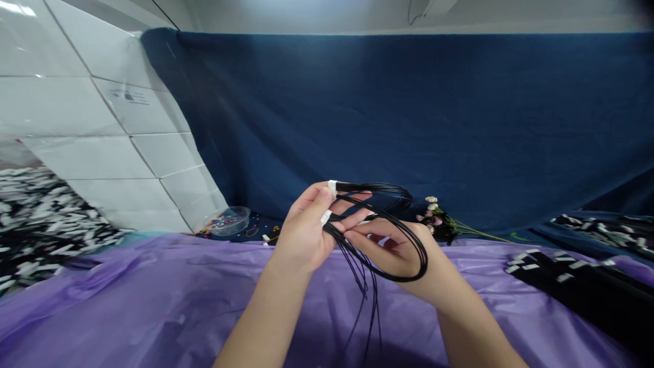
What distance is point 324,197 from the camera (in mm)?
171

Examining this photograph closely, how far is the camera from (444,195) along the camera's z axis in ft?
1.711

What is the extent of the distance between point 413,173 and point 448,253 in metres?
0.298

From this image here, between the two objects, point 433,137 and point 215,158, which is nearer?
point 433,137

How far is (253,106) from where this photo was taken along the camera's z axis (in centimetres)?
42.4

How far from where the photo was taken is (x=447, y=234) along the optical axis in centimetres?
49.3

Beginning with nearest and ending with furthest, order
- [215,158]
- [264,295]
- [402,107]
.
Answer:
1. [264,295]
2. [402,107]
3. [215,158]

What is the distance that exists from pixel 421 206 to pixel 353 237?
1.524 ft

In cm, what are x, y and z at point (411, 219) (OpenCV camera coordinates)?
(28.1, 17.6, 58.0)

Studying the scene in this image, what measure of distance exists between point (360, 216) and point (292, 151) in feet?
1.264

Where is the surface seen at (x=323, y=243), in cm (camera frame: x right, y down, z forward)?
(-1.1, 9.2, 18.1)

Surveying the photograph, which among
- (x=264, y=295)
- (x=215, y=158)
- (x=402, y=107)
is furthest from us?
(x=215, y=158)

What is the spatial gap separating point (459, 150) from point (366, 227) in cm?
46.7

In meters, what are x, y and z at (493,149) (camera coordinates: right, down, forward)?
(0.466, -0.126, 0.466)

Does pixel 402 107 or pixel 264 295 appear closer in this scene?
pixel 264 295

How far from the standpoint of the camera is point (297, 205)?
7.37 inches

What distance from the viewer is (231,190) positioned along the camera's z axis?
22.59 inches

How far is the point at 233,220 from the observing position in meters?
0.586

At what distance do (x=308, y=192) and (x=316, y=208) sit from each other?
0.115ft

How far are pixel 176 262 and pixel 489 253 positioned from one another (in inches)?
31.93

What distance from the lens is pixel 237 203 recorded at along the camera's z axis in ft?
1.944

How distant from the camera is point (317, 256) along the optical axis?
17.1 cm
